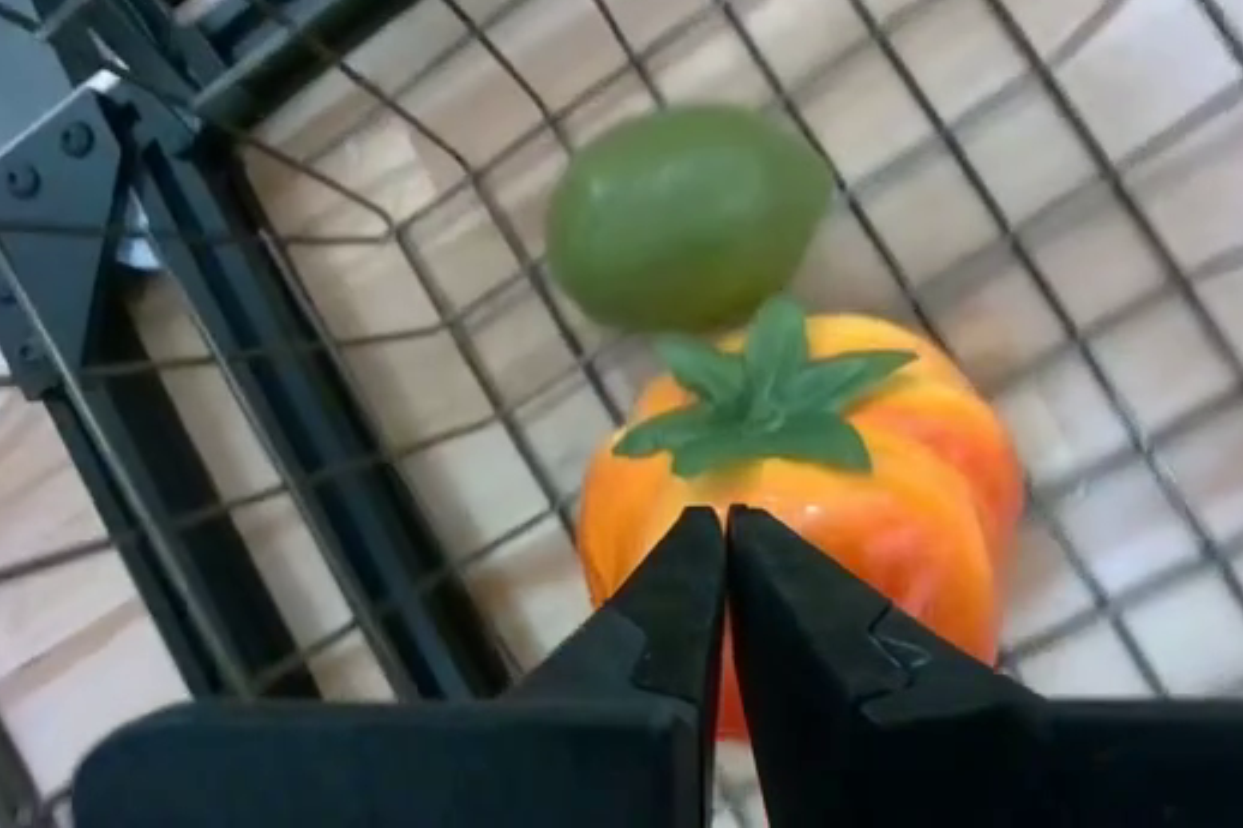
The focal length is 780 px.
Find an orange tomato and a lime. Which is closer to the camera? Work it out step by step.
Orange tomato: at (826, 483), depth ~ 11.6 cm
Lime: at (687, 212), depth ~ 14.9 cm
Compare the depths: 11.6 < 14.9
Closer: orange tomato
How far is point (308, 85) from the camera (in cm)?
20.7
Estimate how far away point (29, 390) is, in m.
0.201
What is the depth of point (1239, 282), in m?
0.169
